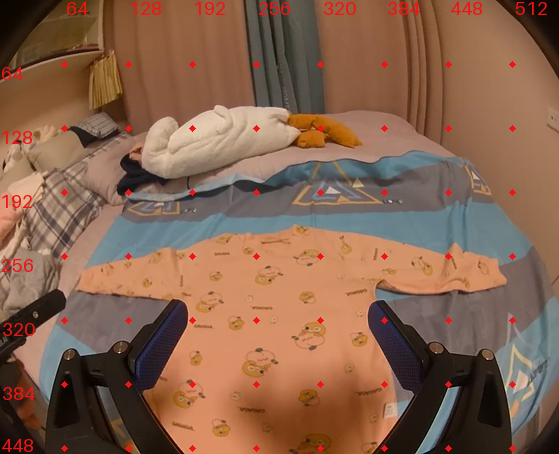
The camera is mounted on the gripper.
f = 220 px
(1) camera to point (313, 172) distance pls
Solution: Roughly 59.1 cm.
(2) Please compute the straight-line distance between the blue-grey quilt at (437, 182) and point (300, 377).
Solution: Roughly 62.9 cm.
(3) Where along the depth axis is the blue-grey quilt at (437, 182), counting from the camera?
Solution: Roughly 50.4 cm.
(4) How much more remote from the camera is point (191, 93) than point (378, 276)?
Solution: Roughly 75.2 cm.
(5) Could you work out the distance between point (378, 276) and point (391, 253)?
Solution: Roughly 7.5 cm.
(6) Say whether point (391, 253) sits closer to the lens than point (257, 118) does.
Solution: Yes.
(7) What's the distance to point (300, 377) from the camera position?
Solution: Roughly 23.6 cm.
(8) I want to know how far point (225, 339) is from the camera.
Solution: Roughly 29.0 cm.
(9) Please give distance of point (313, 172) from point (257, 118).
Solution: Roughly 27.5 cm.
